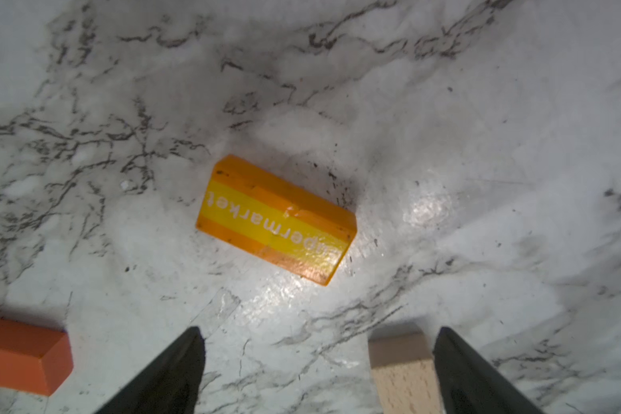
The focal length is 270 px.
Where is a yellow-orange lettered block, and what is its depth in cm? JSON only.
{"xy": [276, 217], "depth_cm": 10.0}
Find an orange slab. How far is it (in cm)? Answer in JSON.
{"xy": [7, 350], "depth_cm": 13.3}
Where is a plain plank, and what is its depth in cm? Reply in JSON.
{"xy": [405, 384], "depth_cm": 12.7}
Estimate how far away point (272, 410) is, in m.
0.161
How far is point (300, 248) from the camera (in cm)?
10.4
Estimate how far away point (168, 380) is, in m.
0.073
